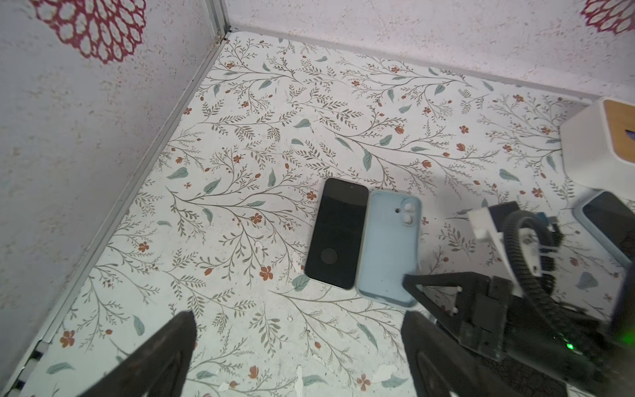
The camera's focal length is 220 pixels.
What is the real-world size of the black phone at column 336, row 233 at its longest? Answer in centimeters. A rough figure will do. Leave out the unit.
14
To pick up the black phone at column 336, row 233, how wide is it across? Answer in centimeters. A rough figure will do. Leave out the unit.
7
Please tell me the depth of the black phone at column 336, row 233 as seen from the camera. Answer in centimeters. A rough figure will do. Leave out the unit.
32
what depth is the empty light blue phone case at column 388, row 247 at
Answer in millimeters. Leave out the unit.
312
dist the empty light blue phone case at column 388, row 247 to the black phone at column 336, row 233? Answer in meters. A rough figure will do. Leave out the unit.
0.07
